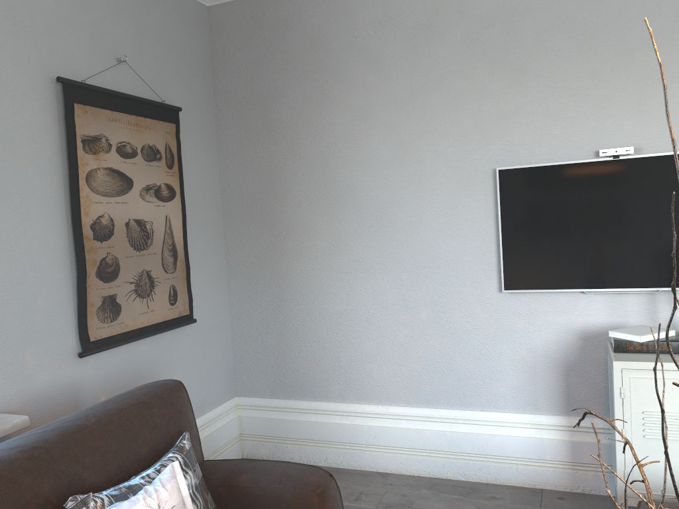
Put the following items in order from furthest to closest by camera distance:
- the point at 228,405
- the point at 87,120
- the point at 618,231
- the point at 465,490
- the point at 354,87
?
the point at 228,405, the point at 354,87, the point at 465,490, the point at 618,231, the point at 87,120

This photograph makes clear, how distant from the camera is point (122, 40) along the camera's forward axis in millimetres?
2744

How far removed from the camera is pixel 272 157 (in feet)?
10.9

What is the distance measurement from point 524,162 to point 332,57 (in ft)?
3.80

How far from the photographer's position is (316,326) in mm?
3296

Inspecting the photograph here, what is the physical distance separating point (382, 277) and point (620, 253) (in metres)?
1.16

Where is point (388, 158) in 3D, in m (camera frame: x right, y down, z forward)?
(0.26, -0.49, 3.08)

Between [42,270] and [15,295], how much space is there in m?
0.15

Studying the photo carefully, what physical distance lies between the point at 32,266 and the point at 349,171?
161 cm

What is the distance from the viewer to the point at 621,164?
265 centimetres

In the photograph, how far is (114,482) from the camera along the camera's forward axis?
1.72m

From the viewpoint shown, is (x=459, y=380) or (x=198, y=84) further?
(x=198, y=84)

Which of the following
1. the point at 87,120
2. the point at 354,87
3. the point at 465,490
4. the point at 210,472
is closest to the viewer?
the point at 210,472

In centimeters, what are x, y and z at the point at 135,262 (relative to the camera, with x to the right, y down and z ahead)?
(-94, 6, 271)

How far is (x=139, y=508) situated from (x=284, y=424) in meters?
1.94

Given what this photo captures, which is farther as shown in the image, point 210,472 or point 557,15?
point 557,15

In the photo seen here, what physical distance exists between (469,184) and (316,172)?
33.0 inches

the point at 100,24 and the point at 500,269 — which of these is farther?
the point at 500,269

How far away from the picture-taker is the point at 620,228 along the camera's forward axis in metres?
2.67

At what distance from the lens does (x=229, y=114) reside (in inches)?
134

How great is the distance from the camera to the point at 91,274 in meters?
2.46

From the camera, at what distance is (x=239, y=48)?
335 cm

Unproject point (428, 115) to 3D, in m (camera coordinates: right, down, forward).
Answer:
(0.45, -0.69, 2.99)
